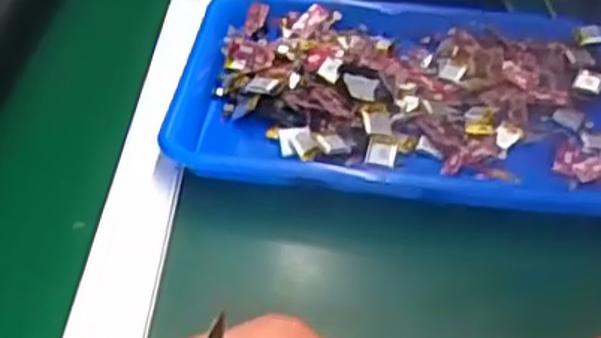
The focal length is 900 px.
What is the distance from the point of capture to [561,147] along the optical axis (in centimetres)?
59.9

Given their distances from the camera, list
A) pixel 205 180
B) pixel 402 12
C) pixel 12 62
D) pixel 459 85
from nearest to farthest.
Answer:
pixel 205 180, pixel 459 85, pixel 402 12, pixel 12 62

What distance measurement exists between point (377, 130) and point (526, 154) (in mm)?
98

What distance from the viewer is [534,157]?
0.59 metres

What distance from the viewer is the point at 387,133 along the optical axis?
59.3 centimetres

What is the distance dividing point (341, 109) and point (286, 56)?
9.2 centimetres

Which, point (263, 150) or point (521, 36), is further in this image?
point (521, 36)

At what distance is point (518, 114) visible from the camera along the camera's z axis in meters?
0.62

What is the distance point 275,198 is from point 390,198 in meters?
0.07

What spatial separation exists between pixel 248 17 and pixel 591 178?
0.29 m

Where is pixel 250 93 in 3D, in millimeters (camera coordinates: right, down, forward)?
(-35, -52, 618)

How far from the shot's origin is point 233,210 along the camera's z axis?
56.2cm

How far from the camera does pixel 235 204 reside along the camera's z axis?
1.845 feet

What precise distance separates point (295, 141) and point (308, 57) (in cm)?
9.8

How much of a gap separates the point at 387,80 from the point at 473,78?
67mm

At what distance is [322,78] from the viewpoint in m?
0.64

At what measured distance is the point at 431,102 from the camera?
0.63 m

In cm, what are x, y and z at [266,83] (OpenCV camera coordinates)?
(-2.3, -6.0, 61.9)

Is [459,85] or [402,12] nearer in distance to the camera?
[459,85]

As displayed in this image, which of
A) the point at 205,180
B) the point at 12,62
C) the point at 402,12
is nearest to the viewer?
the point at 205,180

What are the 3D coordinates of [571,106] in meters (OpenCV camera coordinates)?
(0.190, -0.044, 0.632)

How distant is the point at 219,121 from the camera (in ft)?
2.00
